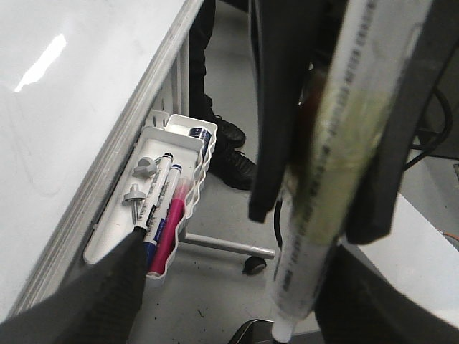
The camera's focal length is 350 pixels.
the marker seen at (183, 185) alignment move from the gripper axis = left by 5 cm, down by 12 cm
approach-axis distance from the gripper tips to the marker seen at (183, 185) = 30 cm
